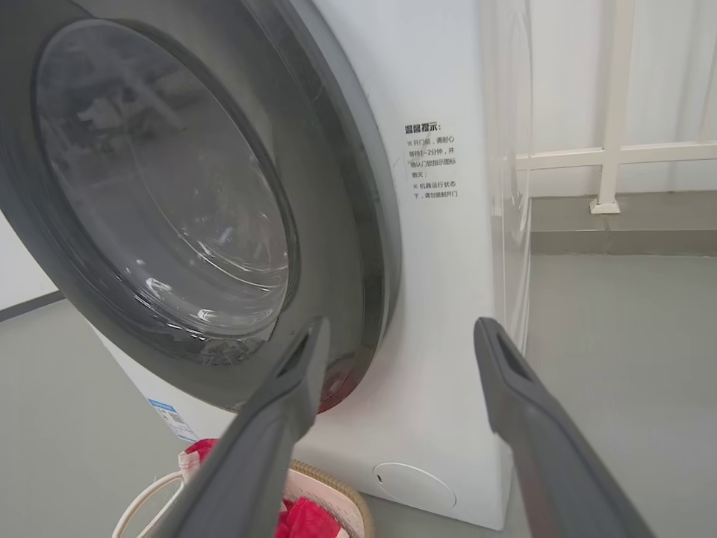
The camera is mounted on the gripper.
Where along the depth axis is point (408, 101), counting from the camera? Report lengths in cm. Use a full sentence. As far as I can tell, point (408, 101) is 22.4 cm from the camera.
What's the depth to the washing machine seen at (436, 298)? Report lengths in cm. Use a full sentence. The washing machine seen at (436, 298) is at a depth of 28.4 cm.
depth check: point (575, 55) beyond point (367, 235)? yes
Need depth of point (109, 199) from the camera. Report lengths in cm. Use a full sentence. Measured from the camera, point (109, 199) is 44.8 cm away.
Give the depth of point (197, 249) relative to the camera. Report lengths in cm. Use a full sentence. The depth of point (197, 249) is 46.2 cm.
